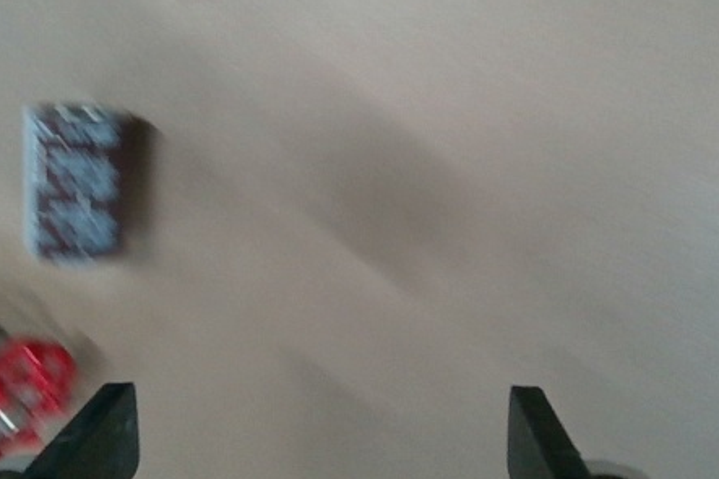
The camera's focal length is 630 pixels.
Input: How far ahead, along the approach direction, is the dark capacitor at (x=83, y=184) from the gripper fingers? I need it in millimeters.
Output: Roughly 34 mm.
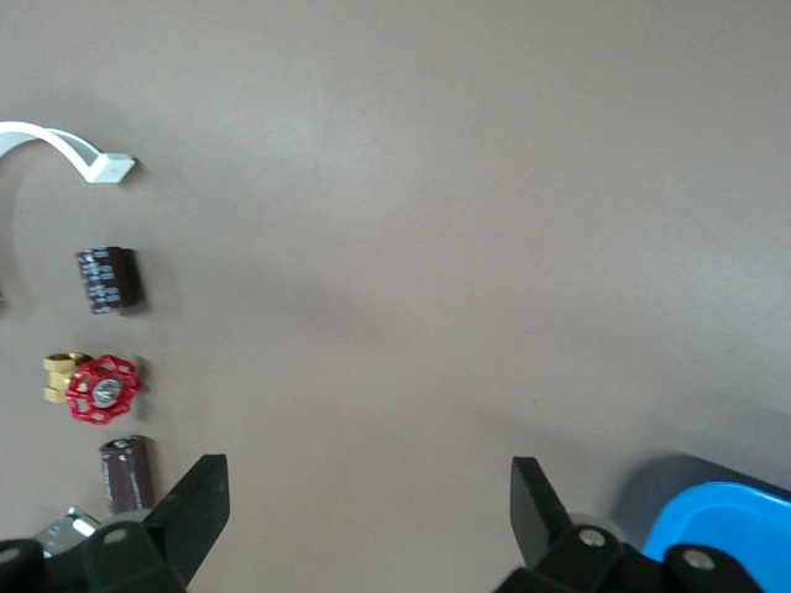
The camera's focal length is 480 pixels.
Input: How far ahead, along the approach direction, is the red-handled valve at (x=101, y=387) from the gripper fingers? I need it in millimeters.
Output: Roughly 180 mm.
